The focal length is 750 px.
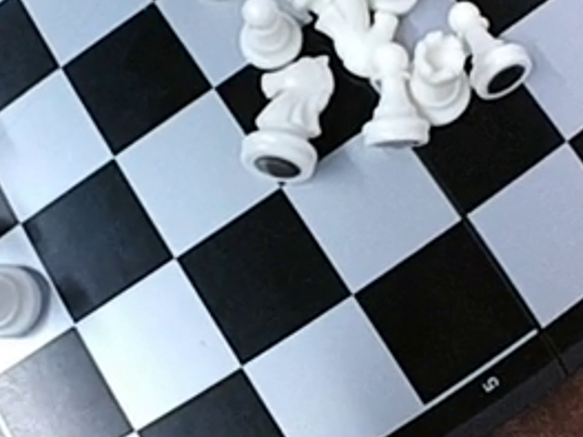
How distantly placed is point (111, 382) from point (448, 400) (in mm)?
82

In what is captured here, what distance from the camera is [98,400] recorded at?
18.2 cm

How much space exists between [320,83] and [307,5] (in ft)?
0.064

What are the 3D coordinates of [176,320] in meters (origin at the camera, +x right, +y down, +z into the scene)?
(-0.028, 0.025, 0.183)

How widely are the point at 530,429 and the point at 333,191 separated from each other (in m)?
0.080

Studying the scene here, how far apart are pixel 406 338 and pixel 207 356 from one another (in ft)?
0.158

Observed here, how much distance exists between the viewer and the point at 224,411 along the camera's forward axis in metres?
0.178

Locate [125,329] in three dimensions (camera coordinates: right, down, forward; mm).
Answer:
(-41, 28, 184)

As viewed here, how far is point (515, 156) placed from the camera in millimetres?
179

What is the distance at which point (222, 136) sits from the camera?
0.189 m

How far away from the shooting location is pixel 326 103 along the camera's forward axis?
0.595 feet

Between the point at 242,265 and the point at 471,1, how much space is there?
0.089 metres

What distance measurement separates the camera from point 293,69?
182mm

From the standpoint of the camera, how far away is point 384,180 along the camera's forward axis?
182mm

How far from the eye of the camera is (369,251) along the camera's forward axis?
180mm

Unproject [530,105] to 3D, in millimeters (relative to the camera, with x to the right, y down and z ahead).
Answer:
(60, -27, 180)

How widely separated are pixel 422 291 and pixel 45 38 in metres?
0.123

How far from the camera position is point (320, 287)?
0.180 meters
